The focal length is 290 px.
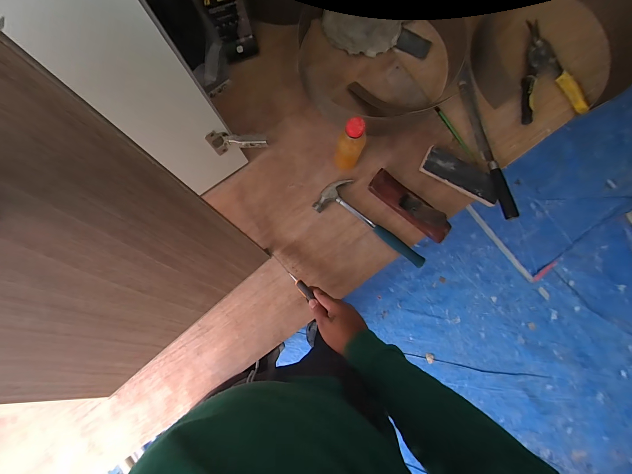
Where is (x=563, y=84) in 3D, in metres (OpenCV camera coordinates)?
(0.554, -0.340, 0.646)

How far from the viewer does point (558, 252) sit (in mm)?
1227

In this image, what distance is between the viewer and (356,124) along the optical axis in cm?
45.3

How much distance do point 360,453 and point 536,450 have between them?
1367 millimetres

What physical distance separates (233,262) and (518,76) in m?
0.736

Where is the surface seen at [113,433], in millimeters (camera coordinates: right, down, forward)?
(-413, 401, 589)

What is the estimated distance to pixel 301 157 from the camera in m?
0.627

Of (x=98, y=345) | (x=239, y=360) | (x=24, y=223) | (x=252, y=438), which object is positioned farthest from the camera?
(x=239, y=360)

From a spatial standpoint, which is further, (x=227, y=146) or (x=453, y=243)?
(x=453, y=243)

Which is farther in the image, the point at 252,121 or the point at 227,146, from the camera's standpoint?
the point at 252,121

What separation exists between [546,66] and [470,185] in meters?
0.327

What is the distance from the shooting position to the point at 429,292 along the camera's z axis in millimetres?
1227

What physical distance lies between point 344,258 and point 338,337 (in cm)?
19.2

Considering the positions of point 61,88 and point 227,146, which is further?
point 227,146

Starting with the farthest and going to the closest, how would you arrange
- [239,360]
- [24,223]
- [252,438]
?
[239,360]
[24,223]
[252,438]

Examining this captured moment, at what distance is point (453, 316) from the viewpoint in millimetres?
1223

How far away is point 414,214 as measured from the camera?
1.955 feet

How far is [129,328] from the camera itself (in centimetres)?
49.3

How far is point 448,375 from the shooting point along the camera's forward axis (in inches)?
46.82

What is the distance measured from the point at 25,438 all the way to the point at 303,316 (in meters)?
0.617

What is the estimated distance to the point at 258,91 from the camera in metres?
0.641

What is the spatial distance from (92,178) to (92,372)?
39.1 cm

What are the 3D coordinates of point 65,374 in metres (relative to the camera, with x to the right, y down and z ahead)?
(-0.416, 0.229, 0.480)
